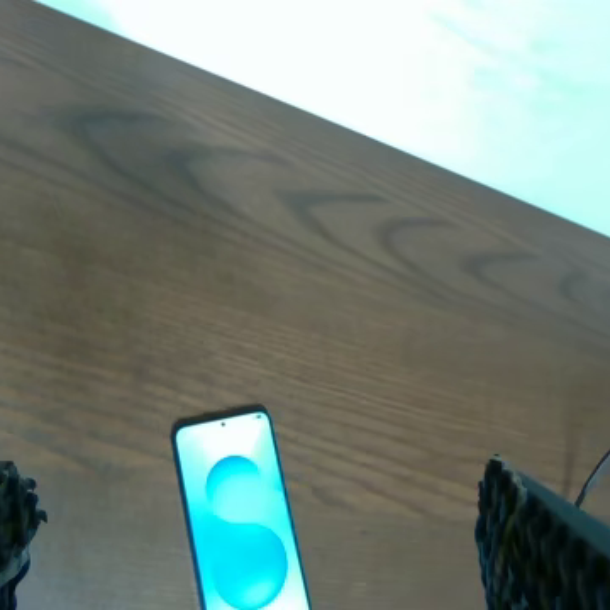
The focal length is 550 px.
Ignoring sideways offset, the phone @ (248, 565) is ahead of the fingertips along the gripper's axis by 0.186 m.
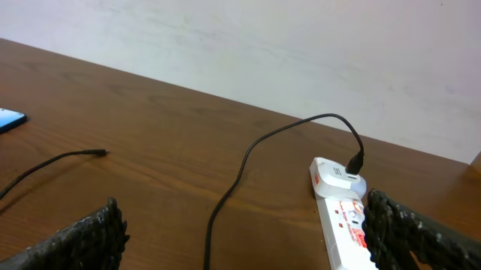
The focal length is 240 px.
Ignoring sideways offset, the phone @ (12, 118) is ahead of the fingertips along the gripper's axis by 0.260 m.
